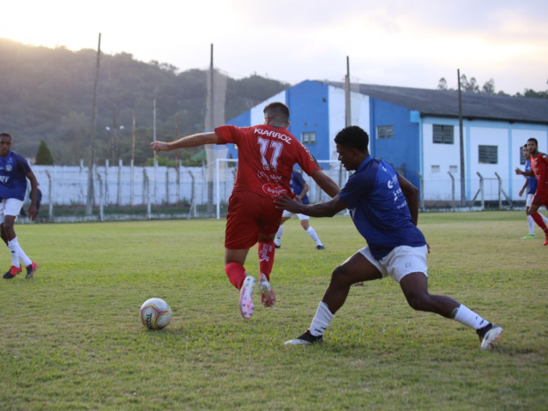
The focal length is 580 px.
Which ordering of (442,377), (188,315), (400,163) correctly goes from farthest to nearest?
(400,163) → (188,315) → (442,377)

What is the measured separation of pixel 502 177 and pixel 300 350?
4295 centimetres

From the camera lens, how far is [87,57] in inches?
3046

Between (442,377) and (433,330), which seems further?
(433,330)

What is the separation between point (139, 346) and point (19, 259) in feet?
17.2

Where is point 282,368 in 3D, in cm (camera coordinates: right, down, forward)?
(6, 113, 403)

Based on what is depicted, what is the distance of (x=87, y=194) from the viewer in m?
30.0

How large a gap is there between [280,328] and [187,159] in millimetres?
51766

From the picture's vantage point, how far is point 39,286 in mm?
7833

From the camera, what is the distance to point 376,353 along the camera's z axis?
172 inches

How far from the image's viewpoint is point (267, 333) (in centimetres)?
505

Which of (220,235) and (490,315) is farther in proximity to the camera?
(220,235)

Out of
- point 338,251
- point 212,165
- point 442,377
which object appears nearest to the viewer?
point 442,377

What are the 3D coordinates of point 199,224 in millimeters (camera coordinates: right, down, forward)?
(-3181, 804, 24742)

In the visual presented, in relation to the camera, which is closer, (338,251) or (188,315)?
(188,315)

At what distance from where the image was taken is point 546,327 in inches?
196

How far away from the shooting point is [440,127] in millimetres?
42009

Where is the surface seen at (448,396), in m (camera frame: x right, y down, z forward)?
(1.01, 1.10, 3.38)

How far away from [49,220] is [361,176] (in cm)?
2625

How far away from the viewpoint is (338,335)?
4.97 meters

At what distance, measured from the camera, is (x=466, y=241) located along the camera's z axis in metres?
13.8

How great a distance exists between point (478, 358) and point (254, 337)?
177 cm

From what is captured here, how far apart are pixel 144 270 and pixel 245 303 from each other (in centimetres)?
494
